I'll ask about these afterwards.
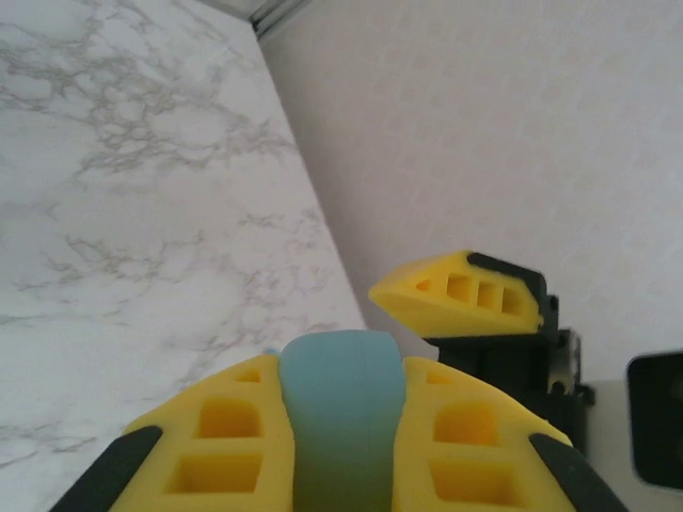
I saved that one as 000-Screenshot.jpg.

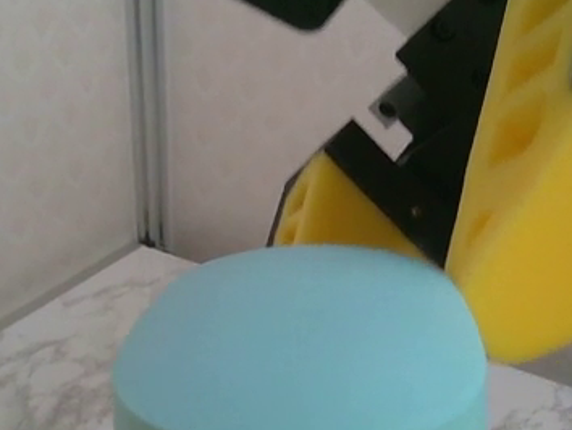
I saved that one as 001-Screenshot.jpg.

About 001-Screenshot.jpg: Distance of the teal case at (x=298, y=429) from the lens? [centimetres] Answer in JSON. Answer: {"answer_cm": 5.3}
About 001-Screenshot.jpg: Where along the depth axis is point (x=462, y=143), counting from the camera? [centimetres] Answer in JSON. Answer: {"answer_cm": 17.4}
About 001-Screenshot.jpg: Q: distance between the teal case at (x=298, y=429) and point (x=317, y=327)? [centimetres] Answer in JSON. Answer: {"answer_cm": 1.5}
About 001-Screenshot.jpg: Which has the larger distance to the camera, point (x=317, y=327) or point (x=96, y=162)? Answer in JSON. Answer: {"answer": "point (x=96, y=162)"}
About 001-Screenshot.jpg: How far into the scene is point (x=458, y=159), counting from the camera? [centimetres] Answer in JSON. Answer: {"answer_cm": 17.8}
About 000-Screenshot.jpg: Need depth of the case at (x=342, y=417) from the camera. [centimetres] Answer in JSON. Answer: {"answer_cm": 7.2}
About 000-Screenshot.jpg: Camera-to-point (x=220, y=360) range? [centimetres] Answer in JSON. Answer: {"answer_cm": 44.6}
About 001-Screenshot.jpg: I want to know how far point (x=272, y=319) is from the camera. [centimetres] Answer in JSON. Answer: {"answer_cm": 6.8}
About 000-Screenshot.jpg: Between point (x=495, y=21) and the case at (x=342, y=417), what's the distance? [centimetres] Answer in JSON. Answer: {"answer_cm": 67.7}
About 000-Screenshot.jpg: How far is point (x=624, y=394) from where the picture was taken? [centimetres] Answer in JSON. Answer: {"answer_cm": 15.7}
